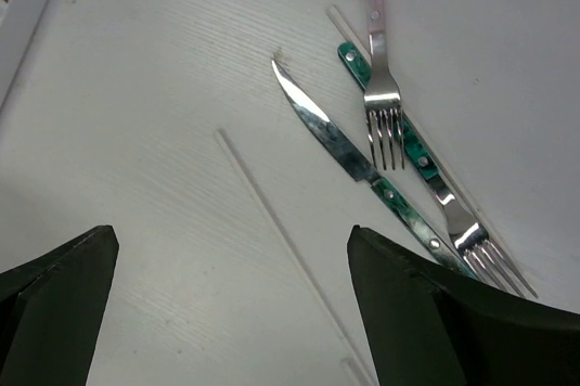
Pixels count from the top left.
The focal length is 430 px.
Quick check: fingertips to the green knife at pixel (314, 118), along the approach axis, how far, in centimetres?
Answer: 16.2 cm in the pointing direction.
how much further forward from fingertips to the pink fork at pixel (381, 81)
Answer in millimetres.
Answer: About 169 mm, forward only.
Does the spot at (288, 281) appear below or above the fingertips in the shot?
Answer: In the shot, the spot at (288, 281) is below the fingertips.
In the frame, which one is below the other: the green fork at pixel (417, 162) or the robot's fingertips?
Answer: The robot's fingertips appear below the green fork at pixel (417, 162) in the frame.
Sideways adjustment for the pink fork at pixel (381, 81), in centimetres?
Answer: Roughly 10.7 cm to the right.
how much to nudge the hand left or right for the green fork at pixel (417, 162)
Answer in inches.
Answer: 5.2 in to the right or so.
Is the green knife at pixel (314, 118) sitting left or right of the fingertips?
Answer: Right, I think.
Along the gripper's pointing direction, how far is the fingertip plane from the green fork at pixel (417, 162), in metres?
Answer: 0.121 m more.
